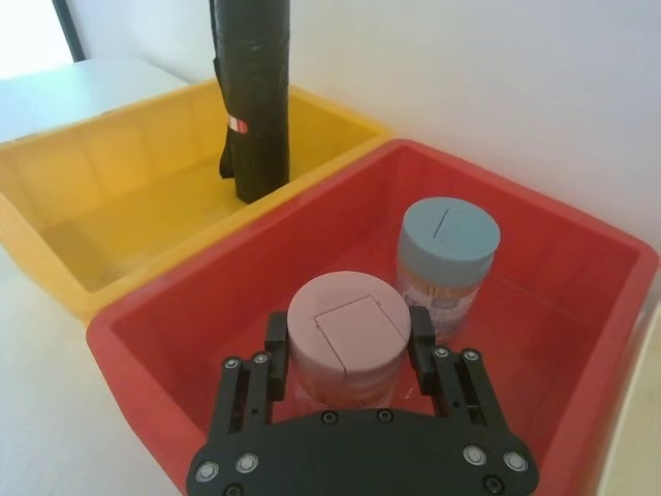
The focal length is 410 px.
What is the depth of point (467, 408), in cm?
13.2
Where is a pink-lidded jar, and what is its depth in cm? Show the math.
Pixel: (348, 333)
Opposite edges: (289, 341), (409, 335)
Apparent size = √((409 - 289)² + (341 - 335)²) = 120 px
True size ≈ 4.7 cm
Depth = focal length · true size / apparent size = 410 · 4.7 / 120 = 16.1 cm
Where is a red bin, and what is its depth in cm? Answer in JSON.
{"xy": [578, 269], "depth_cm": 24.5}
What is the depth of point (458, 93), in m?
0.30
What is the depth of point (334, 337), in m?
0.16
